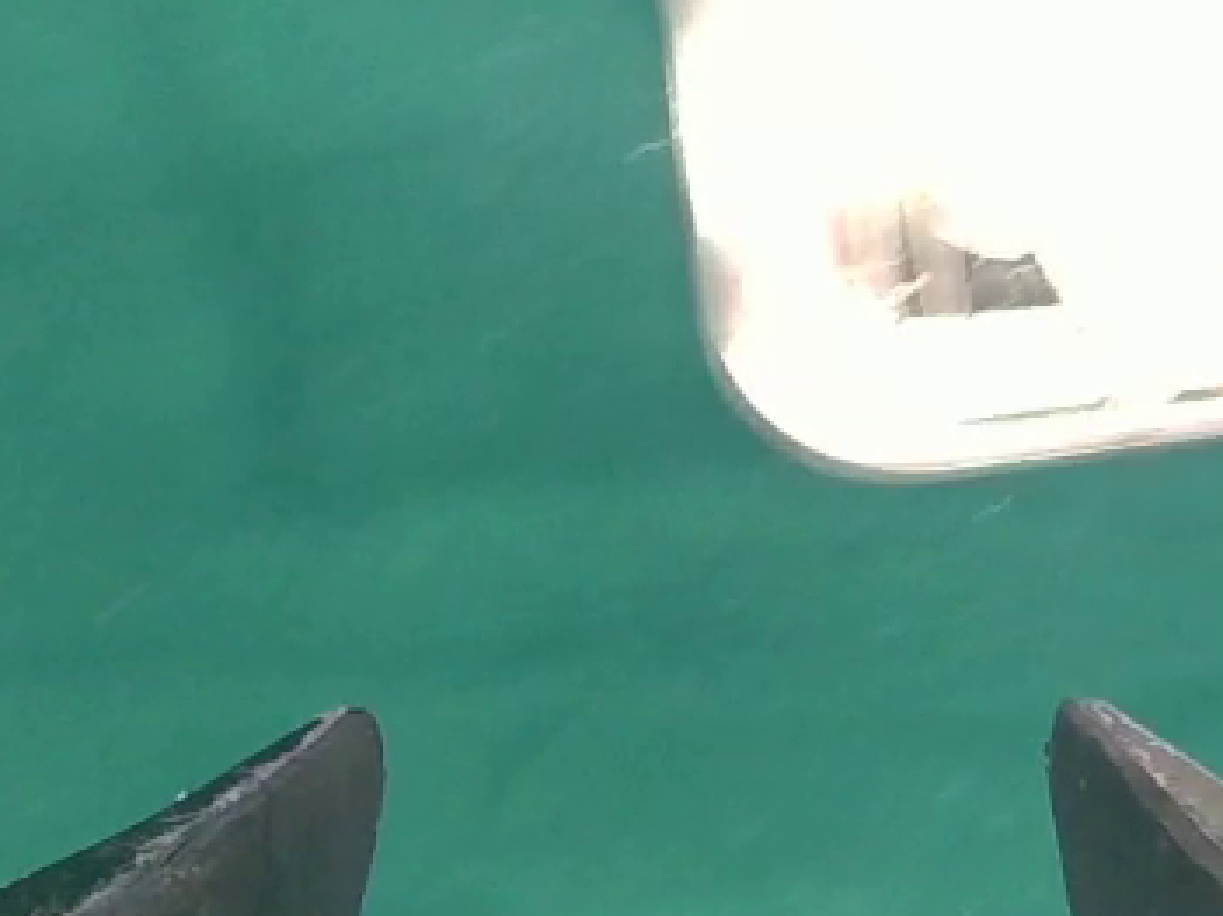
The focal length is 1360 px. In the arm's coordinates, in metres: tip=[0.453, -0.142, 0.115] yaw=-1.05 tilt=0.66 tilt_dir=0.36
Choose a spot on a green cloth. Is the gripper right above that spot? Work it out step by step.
Green cloth: pixel (179, 311)
Going straight down, the gripper lands at: (674, 532)
Error right in the picture ≈ -0.082 m
Error up in the picture ≈ 0.039 m
Picture right, in the arm's axes = (cos(yaw), sin(yaw)) = (cos(-1.05), sin(-1.05)) = (0.498, -0.867)
Picture up, in the arm's axes = (-sin(yaw), cos(yaw)) = (0.867, 0.498)
Move = error right × picture right + error up × picture up = -0.082 × (0.498, -0.867) + 0.039 × (0.867, 0.498) = (-0.007, 0.091) m
Goal = tip + move = (0.453, -0.142) + (-0.007, 0.091) = (0.446, -0.051) m
Distance to move = √((-0.007)² + 0.091²) = 0.091 m
Lined up (within 0.02 m)? 0.091 ≥ 0.02, so no
